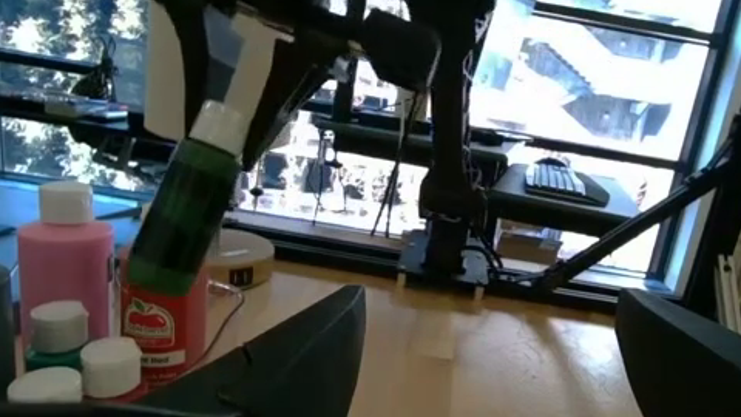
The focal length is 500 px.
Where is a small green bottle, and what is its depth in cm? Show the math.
Position in the image: (182, 223)
Edge pixels: (151, 291), (233, 109)
Apparent size = √((233 - 151)² + (291 - 109)²) = 200 px
Actual size ≈ 10.0 cm
Distance from the camera = focal length × actual size / apparent size = 500 × 10.0 / 200 = 25.0 cm
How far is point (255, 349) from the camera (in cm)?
7.4
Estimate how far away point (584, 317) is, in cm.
68.4
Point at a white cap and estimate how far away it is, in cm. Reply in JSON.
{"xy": [48, 385], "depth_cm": 23.1}
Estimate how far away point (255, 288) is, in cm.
60.0
